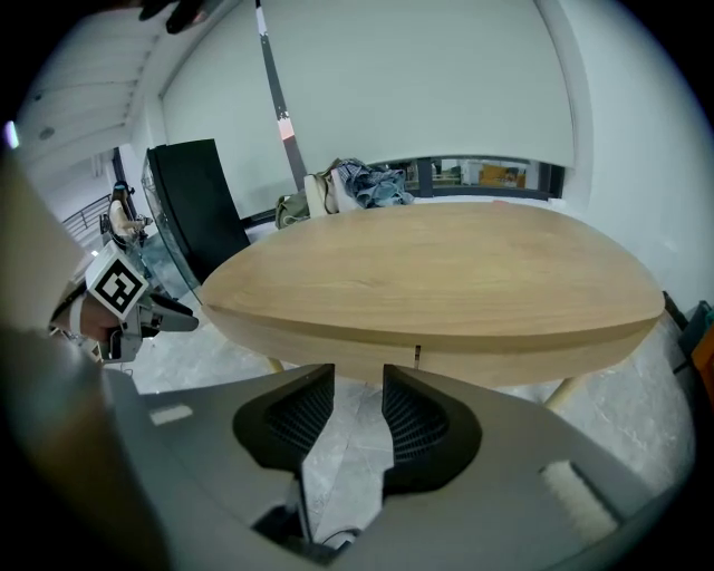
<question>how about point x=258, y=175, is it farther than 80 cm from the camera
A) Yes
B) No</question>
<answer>A) Yes</answer>
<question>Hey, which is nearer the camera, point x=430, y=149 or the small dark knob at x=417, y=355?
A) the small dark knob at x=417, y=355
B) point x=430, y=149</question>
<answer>A) the small dark knob at x=417, y=355</answer>
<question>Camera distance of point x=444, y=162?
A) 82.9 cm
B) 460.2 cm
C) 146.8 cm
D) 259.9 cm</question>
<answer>A) 82.9 cm</answer>
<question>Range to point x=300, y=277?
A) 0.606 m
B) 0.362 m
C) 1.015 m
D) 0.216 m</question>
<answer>D) 0.216 m</answer>
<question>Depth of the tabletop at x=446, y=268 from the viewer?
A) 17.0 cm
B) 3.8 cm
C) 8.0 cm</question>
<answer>A) 17.0 cm</answer>
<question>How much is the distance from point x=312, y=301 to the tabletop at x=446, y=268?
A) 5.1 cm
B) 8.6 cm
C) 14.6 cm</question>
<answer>C) 14.6 cm</answer>
